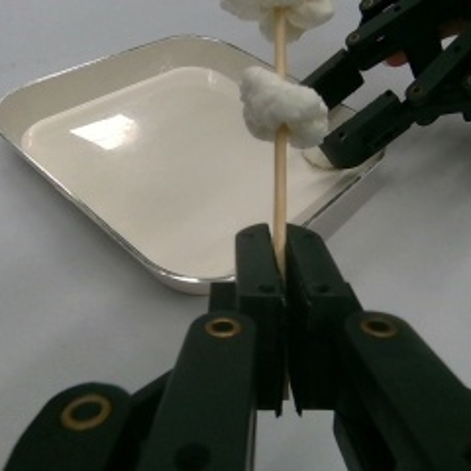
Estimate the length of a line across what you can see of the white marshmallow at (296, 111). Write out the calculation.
Actual size ~ 2.2 cm
Edges: (243, 99), (326, 119)
Size in pixels = sqrt((326 - 243)**2 + (119 - 99)**2) = 85 px
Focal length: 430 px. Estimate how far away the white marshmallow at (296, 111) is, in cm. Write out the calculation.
Depth = focal length * actual size / size in pixels = 430 * 2.2 / 85 = 11.1 cm
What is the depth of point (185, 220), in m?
0.186
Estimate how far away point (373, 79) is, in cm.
30.3
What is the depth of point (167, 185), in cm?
19.9
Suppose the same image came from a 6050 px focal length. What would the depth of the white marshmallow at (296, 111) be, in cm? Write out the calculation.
Depth = focal length * actual size / size in pixels = 6050 * 2.2 / 85 = 156.6 cm
